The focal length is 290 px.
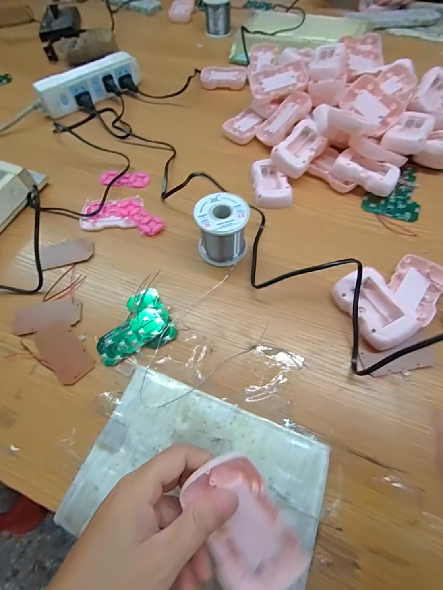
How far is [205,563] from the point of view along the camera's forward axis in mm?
182

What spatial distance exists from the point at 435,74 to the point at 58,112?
65.4 cm

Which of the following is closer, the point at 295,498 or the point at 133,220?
the point at 295,498

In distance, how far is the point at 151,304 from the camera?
1.096ft

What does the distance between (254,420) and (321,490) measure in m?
0.076

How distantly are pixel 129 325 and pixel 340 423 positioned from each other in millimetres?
240

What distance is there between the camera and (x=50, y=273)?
363 mm

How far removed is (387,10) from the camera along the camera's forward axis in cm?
67.4

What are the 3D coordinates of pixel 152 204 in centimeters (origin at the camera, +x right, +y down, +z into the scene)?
(-10.0, -13.3, 42.0)

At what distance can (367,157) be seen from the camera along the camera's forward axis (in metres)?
0.403

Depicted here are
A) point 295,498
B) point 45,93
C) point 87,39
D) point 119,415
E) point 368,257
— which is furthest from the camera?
point 87,39

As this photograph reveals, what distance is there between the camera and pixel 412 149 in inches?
15.51

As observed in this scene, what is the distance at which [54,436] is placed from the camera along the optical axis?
0.277m

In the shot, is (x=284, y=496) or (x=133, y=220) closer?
(x=284, y=496)

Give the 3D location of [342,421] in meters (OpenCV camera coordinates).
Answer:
(0.116, 0.121, 0.273)

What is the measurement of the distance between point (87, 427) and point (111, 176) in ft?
1.169

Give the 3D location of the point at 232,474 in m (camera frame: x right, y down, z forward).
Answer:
(0.008, 0.126, 0.201)

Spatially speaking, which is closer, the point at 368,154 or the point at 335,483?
the point at 335,483

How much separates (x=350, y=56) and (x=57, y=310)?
24.46 inches

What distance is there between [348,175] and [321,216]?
6.7 centimetres

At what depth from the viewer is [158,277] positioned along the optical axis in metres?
0.355

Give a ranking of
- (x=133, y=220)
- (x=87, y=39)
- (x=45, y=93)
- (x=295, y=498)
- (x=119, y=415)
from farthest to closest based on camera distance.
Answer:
(x=87, y=39)
(x=45, y=93)
(x=133, y=220)
(x=119, y=415)
(x=295, y=498)

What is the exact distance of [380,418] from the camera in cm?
27.0
